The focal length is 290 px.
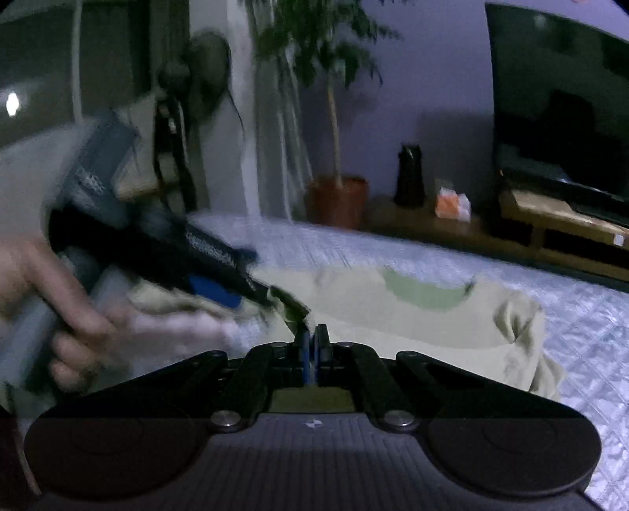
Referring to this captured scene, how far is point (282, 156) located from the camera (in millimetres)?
1180

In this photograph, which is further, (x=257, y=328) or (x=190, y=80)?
(x=190, y=80)

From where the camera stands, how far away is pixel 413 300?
36.9cm

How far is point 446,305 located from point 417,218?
2.432 ft

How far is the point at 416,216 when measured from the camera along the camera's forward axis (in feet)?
3.412

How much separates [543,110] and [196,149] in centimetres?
150.4

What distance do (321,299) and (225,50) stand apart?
1114 mm

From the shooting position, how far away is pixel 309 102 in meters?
1.328

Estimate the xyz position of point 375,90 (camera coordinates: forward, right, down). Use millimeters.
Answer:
(1188, 285, -815)

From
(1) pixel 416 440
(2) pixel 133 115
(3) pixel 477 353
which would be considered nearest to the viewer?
(1) pixel 416 440

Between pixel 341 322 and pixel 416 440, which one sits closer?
pixel 416 440

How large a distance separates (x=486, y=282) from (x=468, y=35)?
1186mm

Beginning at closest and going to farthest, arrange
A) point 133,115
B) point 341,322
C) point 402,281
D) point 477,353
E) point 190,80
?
point 477,353 < point 341,322 < point 402,281 < point 190,80 < point 133,115

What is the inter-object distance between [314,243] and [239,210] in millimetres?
883

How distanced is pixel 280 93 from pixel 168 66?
1.655ft

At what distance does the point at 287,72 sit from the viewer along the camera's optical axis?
3.398 ft

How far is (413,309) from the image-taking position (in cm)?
35.2

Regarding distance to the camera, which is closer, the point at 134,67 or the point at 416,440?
the point at 416,440

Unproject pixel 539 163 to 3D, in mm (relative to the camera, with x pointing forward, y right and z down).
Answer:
(739, 765, -344)

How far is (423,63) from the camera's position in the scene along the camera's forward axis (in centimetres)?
101.5

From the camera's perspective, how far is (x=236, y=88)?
1.053 metres

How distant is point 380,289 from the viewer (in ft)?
1.292

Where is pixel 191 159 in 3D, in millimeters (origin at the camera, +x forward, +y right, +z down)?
(1359, -644, -541)
